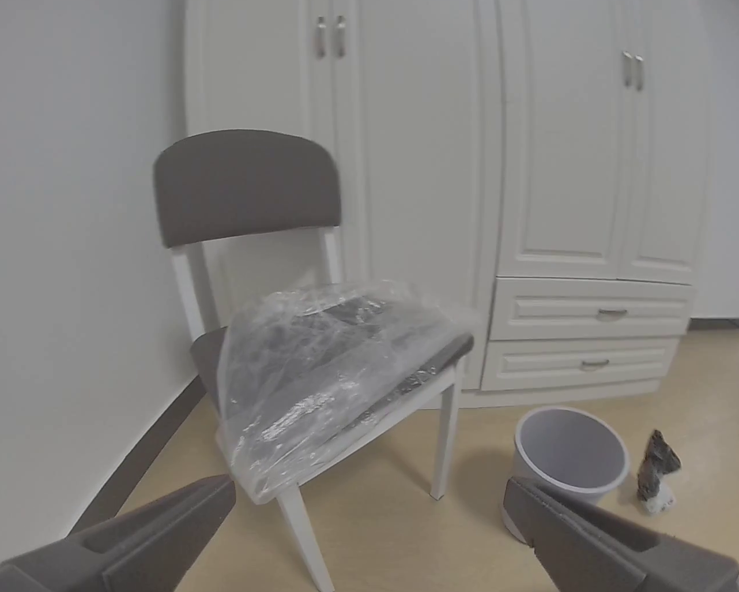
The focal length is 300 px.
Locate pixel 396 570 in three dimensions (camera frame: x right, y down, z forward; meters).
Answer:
(0.055, 0.531, 0.435)

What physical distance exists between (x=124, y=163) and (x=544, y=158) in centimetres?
113.5

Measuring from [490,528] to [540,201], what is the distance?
790mm

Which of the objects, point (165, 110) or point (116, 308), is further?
point (165, 110)

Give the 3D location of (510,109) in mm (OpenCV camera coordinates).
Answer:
(335, -455, 628)

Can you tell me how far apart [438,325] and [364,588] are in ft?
1.694

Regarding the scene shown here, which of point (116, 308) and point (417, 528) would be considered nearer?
point (417, 528)

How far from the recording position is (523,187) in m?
0.685

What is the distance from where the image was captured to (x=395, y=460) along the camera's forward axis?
28.55 inches

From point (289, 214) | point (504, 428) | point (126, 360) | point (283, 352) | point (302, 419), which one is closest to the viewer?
point (302, 419)

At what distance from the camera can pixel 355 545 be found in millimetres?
492

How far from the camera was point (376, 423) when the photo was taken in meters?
0.323

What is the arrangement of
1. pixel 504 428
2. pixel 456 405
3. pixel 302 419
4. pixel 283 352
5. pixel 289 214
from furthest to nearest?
pixel 504 428 > pixel 289 214 > pixel 456 405 > pixel 283 352 > pixel 302 419

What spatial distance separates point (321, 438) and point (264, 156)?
534 mm

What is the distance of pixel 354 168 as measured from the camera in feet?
2.289

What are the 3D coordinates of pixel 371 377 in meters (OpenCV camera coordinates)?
(0.002, 0.084, 0.300)

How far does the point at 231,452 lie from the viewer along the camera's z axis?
0.216 metres

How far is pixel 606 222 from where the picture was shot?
693 millimetres

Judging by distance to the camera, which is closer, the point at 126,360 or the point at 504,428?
the point at 126,360

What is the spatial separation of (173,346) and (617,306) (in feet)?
4.705

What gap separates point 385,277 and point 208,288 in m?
0.522

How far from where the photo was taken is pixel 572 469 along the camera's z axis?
1.721 feet

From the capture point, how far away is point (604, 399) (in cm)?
87.1
